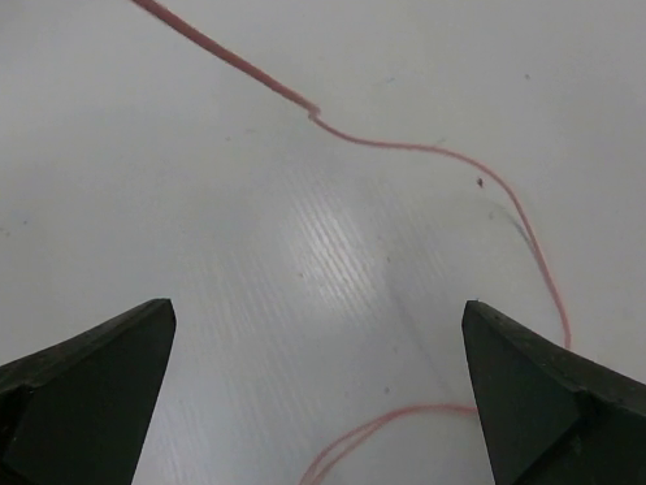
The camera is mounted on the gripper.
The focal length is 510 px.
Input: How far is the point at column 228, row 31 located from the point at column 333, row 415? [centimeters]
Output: Approximately 30.9 cm
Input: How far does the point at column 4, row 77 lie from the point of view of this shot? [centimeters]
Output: Approximately 45.2 cm
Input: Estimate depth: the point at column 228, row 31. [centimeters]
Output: Approximately 41.4 cm
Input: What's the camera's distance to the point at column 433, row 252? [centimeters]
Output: Approximately 30.7 cm
